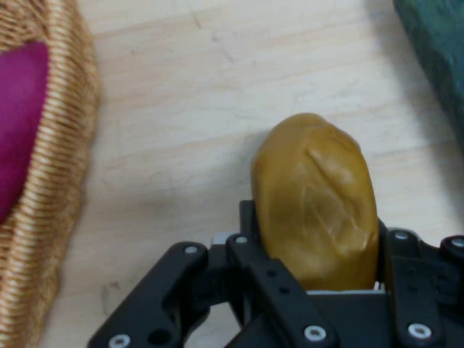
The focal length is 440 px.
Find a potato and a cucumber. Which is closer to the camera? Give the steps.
Potato: at (316, 210), depth: about 15.1 cm
Cucumber: at (436, 50), depth: about 19.9 cm
Comparison: 15.1 < 19.9
Closer to the camera: potato
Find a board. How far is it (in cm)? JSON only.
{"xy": [188, 109], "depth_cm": 24.9}
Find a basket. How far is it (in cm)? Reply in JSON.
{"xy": [69, 144], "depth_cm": 20.2}
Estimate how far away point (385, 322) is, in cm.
10.6
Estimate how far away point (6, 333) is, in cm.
17.4
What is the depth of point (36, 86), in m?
0.209
